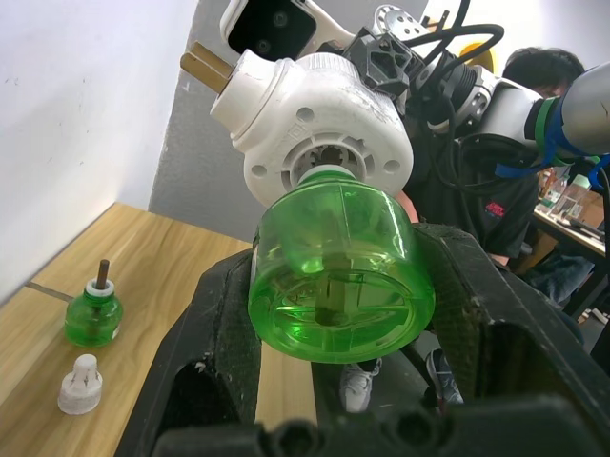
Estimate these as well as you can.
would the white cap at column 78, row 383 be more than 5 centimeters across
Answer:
nope
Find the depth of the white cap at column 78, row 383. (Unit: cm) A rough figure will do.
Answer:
27 centimeters
